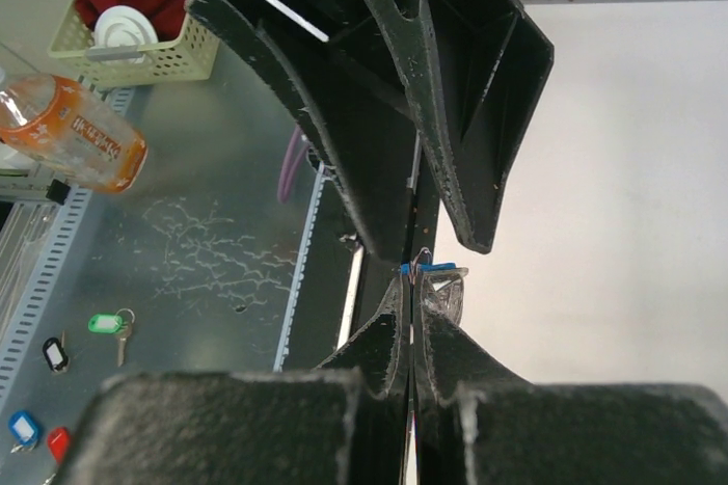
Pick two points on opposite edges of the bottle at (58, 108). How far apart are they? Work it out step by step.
Actual size ~ 10.2 cm
Edges: (32, 157), (74, 81)
Apparent size = sqrt((74 - 32)**2 + (157 - 81)**2) = 87 px
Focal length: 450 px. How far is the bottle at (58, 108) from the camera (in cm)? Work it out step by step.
Distance from the camera = focal length * actual size / apparent size = 450 * 10.2 / 87 = 52.8 cm
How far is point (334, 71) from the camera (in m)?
0.17
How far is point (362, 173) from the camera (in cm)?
17.6
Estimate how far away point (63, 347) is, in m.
0.55
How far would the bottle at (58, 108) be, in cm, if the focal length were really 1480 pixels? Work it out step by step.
Distance from the camera = focal length * actual size / apparent size = 1480 * 10.2 / 87 = 173.5 cm
